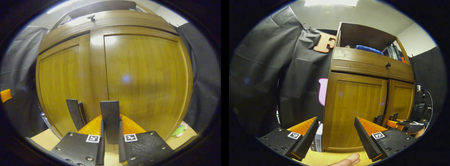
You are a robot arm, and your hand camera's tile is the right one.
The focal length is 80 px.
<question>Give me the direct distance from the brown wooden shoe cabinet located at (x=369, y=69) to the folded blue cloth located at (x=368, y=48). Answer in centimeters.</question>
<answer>About 16 cm.</answer>
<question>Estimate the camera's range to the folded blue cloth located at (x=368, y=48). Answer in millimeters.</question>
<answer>Approximately 345 mm.</answer>
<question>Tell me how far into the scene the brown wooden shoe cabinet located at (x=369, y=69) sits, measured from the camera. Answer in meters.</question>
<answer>That's 0.30 m.</answer>
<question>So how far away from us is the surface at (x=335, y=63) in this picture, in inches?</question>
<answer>It's roughly 12 in from the lens.</answer>
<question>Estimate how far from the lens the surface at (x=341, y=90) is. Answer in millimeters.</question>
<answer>Roughly 280 mm from the viewpoint.</answer>
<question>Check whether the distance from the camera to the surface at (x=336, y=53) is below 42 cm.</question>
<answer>Yes</answer>
